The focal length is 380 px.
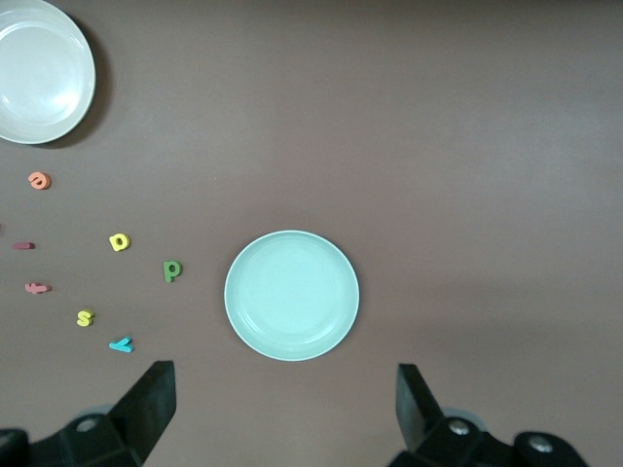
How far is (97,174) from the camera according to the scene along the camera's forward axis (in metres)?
0.568

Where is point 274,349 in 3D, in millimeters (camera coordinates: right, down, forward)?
(-59, 176, 575)

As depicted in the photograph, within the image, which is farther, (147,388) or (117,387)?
(117,387)

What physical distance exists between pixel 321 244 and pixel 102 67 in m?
0.415

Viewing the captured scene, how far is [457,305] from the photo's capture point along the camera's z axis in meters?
0.575

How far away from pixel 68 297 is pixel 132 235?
14.7 cm

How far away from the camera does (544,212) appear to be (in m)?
0.556

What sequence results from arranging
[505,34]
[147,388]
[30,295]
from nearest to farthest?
[147,388], [505,34], [30,295]

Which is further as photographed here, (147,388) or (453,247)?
(453,247)

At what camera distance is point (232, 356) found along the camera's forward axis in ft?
1.950

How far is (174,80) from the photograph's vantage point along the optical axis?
549 mm

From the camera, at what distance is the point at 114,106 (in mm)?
556

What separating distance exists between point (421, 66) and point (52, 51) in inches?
21.18

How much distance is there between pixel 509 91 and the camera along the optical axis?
1.766ft

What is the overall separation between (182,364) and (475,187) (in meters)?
0.529

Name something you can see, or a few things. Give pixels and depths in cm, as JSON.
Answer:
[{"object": "green plate", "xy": [293, 295], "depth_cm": 57.4}]

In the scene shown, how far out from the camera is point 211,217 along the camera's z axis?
1.871ft

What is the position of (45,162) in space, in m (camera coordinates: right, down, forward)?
(-0.409, -0.110, 0.568)
